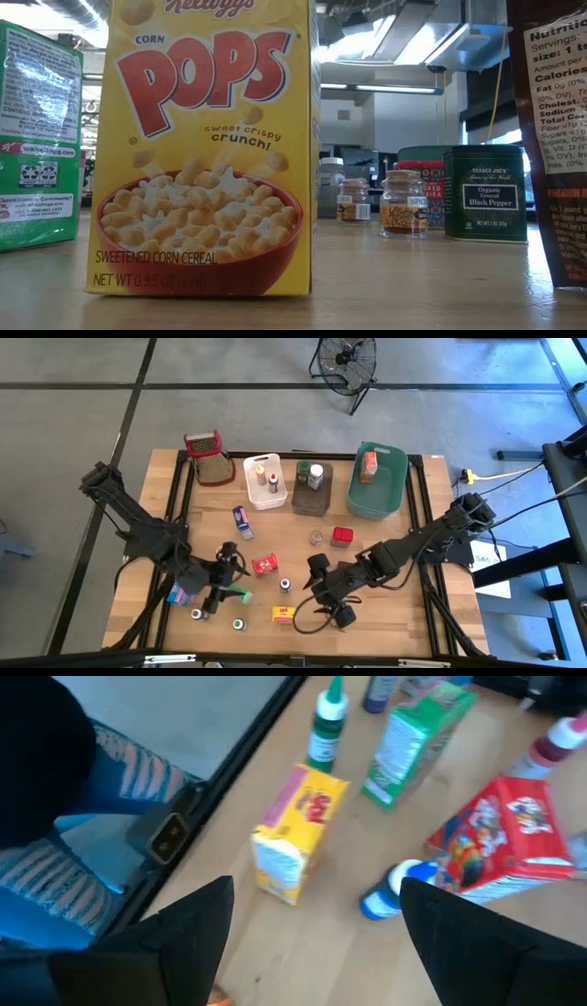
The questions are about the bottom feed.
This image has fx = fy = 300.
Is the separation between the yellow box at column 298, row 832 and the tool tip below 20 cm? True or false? True
